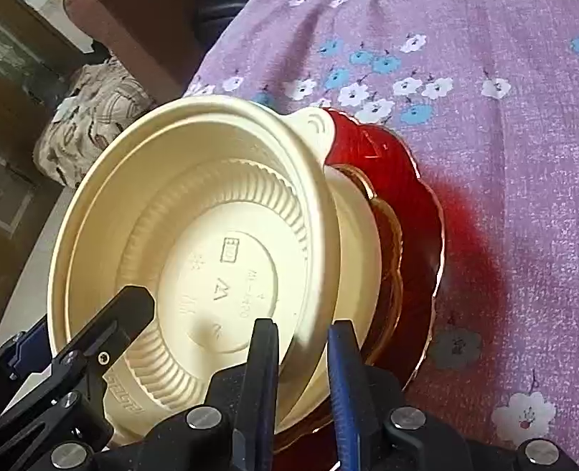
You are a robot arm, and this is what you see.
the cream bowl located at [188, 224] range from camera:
0.206 m
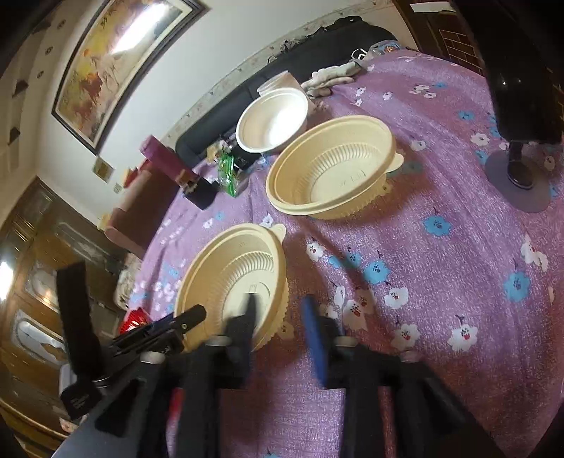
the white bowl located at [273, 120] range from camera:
0.387 m
